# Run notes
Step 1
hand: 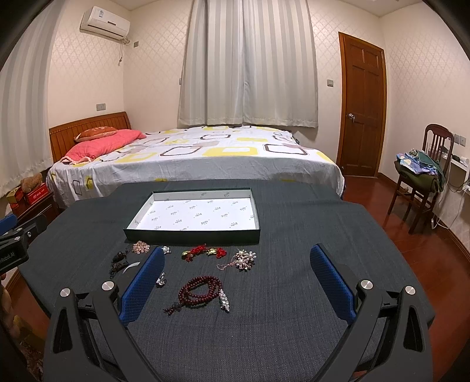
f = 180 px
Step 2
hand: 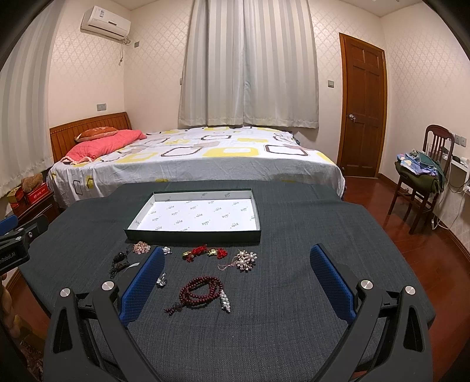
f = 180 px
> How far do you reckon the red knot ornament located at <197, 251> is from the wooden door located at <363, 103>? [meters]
2.56
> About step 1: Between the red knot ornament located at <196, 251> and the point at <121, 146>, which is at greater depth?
point at <121, 146>
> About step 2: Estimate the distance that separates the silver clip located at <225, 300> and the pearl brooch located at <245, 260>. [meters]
0.09
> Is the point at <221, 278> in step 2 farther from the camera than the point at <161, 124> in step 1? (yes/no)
No
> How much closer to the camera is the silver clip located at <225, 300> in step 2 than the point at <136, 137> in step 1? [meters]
1.30
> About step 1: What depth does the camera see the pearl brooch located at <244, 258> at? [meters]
0.33
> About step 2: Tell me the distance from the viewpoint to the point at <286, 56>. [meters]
1.53
